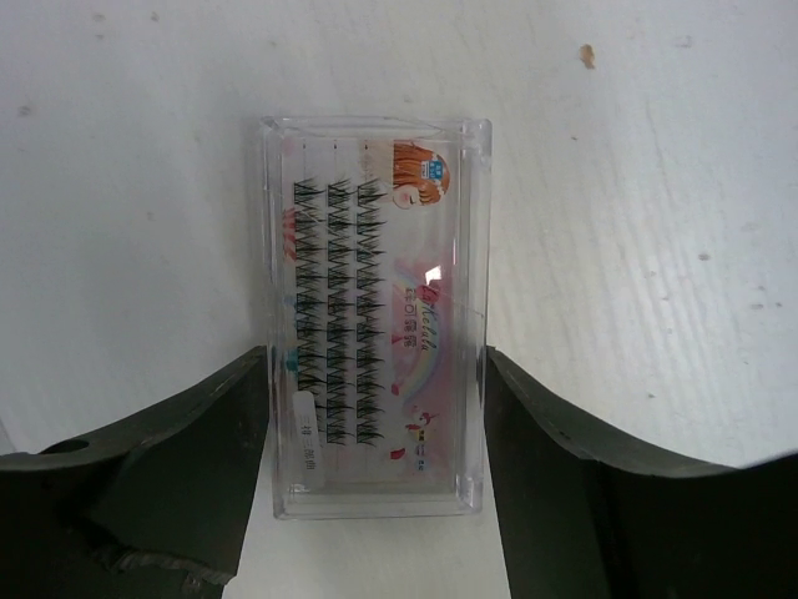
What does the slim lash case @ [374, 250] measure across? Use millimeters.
64 millimeters.
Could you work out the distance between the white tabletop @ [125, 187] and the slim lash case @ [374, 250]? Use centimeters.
7.6 centimeters.
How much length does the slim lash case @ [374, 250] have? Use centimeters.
12.0 centimeters.
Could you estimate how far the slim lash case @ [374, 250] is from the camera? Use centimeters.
13.9 centimeters.
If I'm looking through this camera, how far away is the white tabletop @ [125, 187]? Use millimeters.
142 millimeters.
